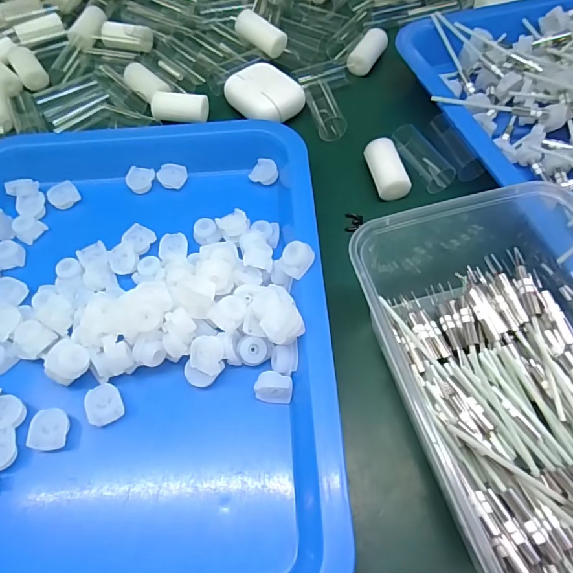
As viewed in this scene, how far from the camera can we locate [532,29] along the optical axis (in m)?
0.352

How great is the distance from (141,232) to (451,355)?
19.3 centimetres

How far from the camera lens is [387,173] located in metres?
0.281

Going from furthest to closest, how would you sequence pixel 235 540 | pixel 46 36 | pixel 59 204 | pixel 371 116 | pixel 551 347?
pixel 46 36
pixel 371 116
pixel 59 204
pixel 551 347
pixel 235 540

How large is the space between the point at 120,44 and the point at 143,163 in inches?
6.69

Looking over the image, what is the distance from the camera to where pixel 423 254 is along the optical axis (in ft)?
0.850

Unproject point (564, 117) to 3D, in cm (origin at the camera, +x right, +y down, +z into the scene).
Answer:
(18.6, -11.3, 29.1)

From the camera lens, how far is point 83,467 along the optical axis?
0.206m

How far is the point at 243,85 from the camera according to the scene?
1.067 ft

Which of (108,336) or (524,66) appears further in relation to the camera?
(524,66)

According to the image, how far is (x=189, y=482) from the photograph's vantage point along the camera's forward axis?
0.200 m

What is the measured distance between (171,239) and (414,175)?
0.162m

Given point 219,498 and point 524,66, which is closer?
point 219,498

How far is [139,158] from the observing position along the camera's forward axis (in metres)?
0.300

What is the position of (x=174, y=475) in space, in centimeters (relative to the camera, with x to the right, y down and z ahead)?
(-5.2, 8.8, 20.2)

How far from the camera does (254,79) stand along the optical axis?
325 mm

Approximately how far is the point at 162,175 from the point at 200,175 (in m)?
0.025

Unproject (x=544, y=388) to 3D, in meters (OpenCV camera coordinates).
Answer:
(0.121, 0.048, 0.204)

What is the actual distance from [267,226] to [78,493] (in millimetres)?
172

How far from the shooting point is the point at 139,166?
30.0 centimetres

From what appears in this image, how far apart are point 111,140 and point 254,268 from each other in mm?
147

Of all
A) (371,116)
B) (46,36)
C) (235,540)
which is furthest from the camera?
(46,36)

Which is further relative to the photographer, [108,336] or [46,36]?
[46,36]
